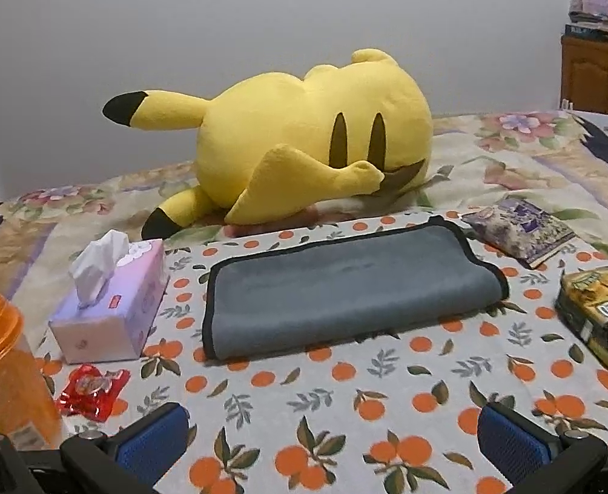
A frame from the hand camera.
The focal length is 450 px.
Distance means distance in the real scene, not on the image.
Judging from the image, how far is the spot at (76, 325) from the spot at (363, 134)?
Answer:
48.2cm.
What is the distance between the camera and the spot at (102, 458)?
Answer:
8.1cm.
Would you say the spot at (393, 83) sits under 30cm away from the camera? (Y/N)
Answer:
N.
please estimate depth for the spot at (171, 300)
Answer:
51.2cm.
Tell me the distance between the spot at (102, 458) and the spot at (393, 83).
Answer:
69.0cm.
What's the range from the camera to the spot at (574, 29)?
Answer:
154.2cm.
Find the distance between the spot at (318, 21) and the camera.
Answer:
157.1cm.
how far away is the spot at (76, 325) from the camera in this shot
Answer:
40.1cm.
